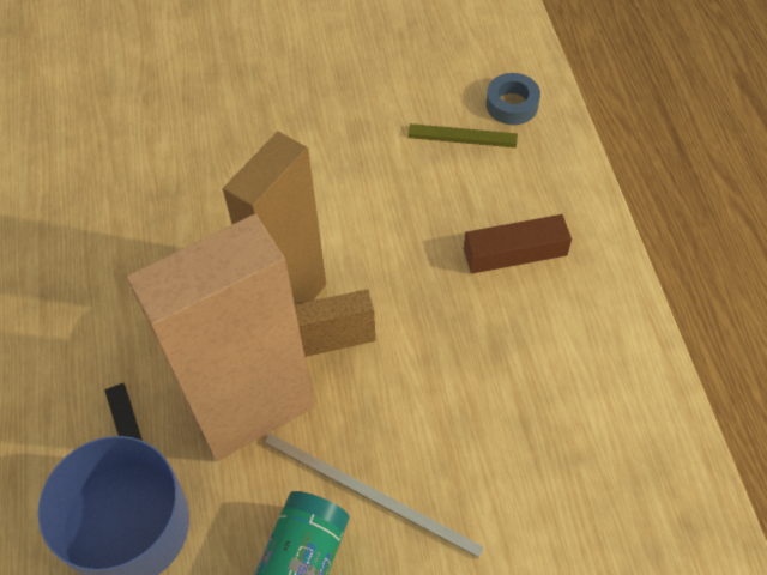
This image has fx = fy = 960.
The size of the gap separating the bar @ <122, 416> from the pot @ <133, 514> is 0.7 cm.
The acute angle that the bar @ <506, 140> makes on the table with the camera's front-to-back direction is 81°.
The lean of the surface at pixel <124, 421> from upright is 90°.
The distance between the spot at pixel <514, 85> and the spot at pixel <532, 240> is 20.9 cm.
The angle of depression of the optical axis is 59°.
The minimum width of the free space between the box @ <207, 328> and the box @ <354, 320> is 1.0 cm.
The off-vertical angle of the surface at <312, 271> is 0°.
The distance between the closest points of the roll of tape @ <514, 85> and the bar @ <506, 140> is 1.6 cm.
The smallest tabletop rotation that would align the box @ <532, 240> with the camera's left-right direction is 12°.
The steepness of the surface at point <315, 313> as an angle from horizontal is 0°.
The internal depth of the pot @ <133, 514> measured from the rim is 5.6 cm.
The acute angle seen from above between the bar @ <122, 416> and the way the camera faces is 21°.
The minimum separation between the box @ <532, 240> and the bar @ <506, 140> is 10.8 cm.
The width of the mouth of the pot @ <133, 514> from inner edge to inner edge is 10.4 cm.
